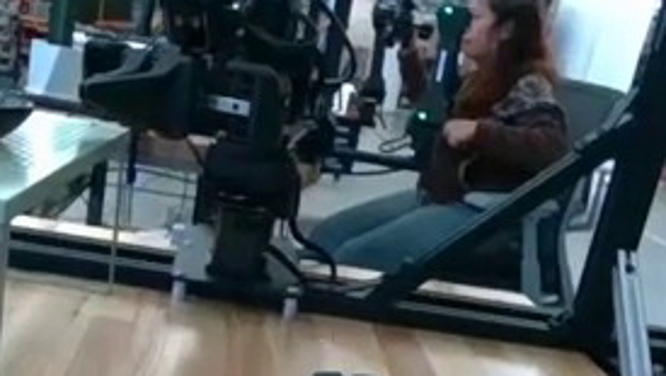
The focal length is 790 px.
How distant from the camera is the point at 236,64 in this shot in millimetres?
597

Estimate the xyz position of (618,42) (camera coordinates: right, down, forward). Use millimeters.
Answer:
(1416, -711, 4103)

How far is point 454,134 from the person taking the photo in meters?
1.94

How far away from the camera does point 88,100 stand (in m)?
0.55

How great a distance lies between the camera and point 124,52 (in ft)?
1.98

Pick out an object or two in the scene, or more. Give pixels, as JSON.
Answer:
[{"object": "seated person", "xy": [487, 81]}]

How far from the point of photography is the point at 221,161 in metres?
0.70

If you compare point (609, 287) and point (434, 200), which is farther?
point (434, 200)

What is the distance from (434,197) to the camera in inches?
81.81

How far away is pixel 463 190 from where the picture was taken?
2048 mm

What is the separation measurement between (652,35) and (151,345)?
0.52 m

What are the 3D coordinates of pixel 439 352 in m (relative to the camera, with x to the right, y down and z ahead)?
(0.097, 0.151, 0.714)

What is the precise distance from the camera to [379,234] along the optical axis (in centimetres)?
202.1

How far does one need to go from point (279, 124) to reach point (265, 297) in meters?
0.17

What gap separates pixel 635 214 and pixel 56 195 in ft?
1.76

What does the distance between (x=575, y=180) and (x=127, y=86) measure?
0.42m
